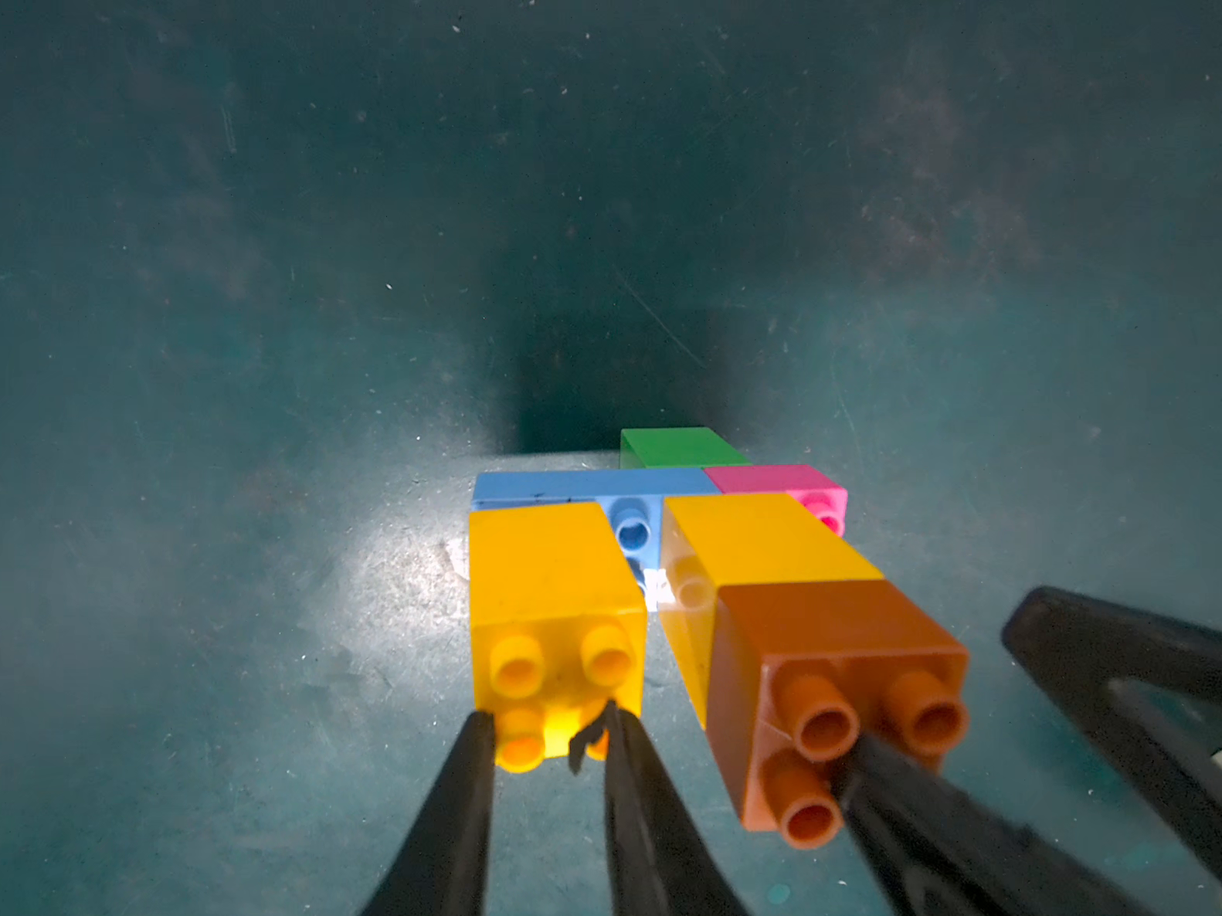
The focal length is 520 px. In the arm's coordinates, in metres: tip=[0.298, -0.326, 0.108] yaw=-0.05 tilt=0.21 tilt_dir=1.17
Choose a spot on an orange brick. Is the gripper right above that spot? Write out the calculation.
Orange brick: at (836, 634)
Spot straight below the gripper: (551, 746)
Offset right in the picture: about 0.046 m
Offset up in the picture: about 0.025 m
Picture right, in the arm's axes = (cos(yaw), sin(yaw)) = (cos(-0.05), sin(-0.05)) = (0.999, -0.050)
Picture up, in the arm's axes = (-sin(yaw), cos(yaw)) = (0.050, 0.999)
Move = offset right * picture right + offset up * picture up = 0.046 * (0.999, -0.050) + 0.025 * (0.050, 0.999) = (0.047, 0.023) m
New position = tip + move = (0.298, -0.326) + (0.047, 0.023) = (0.345, -0.303) m
Distance to move = sqrt(0.047^2 + 0.023^2) = 0.052 m
Lined up (within 0.02 m)? 0.052 >= 0.02, so no
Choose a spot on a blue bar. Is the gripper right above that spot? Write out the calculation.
Blue bar: at (578, 485)
Spot straight below the gripper: (551, 746)
Offset right in the picture: about 0.011 m
Offset up in the picture: about 0.032 m
Picture right, in the arm's axes = (cos(yaw), sin(yaw)) = (cos(-0.05), sin(-0.05)) = (0.999, -0.050)
Picture up, in the arm's axes = (-sin(yaw), cos(yaw)) = (0.050, 0.999)
Move = offset right * picture right + offset up * picture up = 0.011 * (0.999, -0.050) + 0.032 * (0.050, 0.999) = (0.013, 0.031) m
New position = tip + move = (0.298, -0.326) + (0.013, 0.031) = (0.311, -0.295) m
Distance to move = sqrt(0.013^2 + 0.031^2) = 0.034 m
Lined up (within 0.02 m)? 0.034 >= 0.02, so no
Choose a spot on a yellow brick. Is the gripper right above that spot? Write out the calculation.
Yellow brick: at (547, 577)
Spot straight below the gripper: (551, 746)
Offset right in the picture: about 0.001 m
Offset up in the picture: about 0.026 m
Picture right, in the arm's axes = (cos(yaw), sin(yaw)) = (cos(-0.05), sin(-0.05)) = (0.999, -0.050)
Picture up, in the arm's axes = (-sin(yaw), cos(yaw)) = (0.050, 0.999)
Move = offset right * picture right + offset up * picture up = 0.001 * (0.999, -0.050) + 0.026 * (0.050, 0.999) = (0.002, 0.026) m
New position = tip + move = (0.298, -0.326) + (0.002, 0.026) = (0.300, -0.300) m
Distance to move = sqrt(0.002^2 + 0.026^2) = 0.026 m
Lined up (within 0.02 m)? 0.026 >= 0.02, so no
